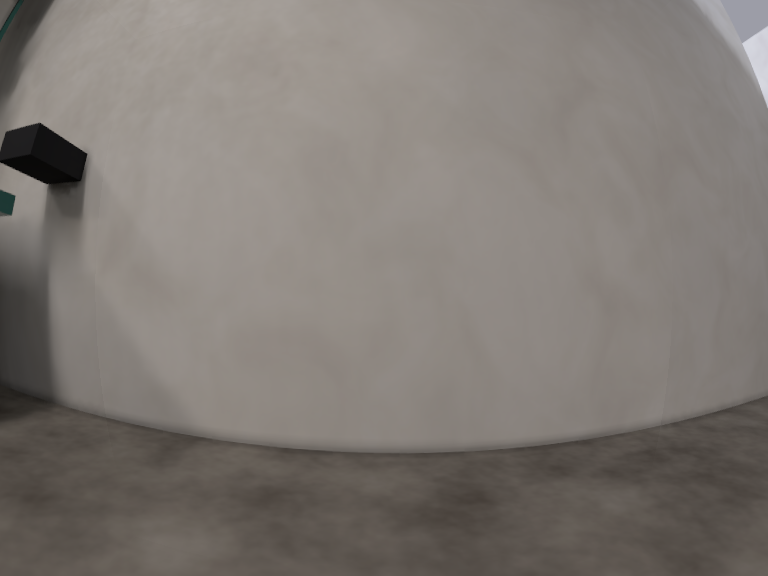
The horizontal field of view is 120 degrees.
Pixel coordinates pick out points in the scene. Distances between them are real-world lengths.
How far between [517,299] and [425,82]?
80.8cm

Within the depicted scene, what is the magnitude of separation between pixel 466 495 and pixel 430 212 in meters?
0.811

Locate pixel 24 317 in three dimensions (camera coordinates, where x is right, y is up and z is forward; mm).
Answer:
(-1399, -115, 939)

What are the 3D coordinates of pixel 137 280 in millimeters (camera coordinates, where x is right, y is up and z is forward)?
(-799, 24, 1007)

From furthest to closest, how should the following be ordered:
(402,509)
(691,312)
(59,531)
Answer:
(691,312) > (402,509) > (59,531)

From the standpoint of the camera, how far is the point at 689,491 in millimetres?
605

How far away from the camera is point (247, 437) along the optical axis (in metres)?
1.015

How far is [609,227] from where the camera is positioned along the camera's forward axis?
3.884 feet

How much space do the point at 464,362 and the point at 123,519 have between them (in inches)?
39.04

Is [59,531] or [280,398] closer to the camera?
[59,531]

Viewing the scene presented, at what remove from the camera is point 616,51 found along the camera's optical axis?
4.162 ft

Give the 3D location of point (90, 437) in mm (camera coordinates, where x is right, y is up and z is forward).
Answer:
(-866, -441, 777)

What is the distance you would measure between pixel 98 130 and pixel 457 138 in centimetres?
134.4

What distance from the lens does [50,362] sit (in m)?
0.945

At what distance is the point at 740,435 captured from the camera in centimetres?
85.8

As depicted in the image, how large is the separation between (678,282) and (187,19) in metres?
2.329

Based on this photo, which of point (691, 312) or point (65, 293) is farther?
point (691, 312)

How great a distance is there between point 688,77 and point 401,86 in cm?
176.1

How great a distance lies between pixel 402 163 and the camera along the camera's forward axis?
111.6 centimetres

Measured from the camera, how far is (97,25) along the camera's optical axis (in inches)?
40.41

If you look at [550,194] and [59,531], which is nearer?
[59,531]

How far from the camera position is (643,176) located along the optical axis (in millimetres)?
1223

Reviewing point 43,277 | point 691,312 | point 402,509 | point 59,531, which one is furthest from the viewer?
point 691,312
